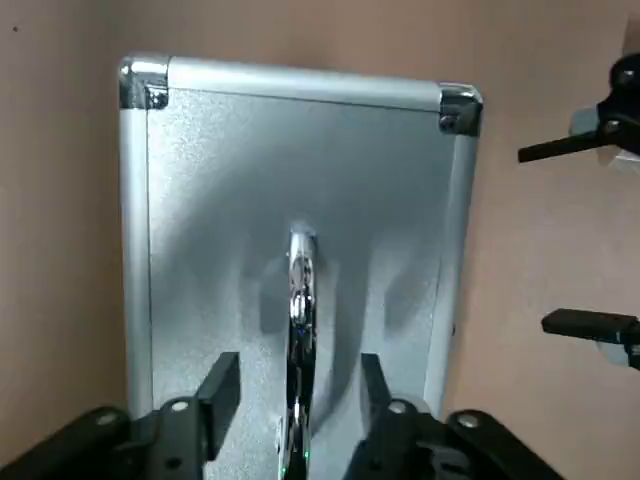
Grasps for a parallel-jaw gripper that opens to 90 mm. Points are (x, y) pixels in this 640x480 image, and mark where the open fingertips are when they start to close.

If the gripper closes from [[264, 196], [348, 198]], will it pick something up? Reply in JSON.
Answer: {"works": false, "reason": "misses"}

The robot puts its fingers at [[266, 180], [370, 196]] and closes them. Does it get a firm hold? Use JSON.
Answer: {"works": false, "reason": "misses"}

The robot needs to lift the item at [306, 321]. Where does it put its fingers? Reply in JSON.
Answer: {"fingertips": [[259, 291], [340, 295]]}

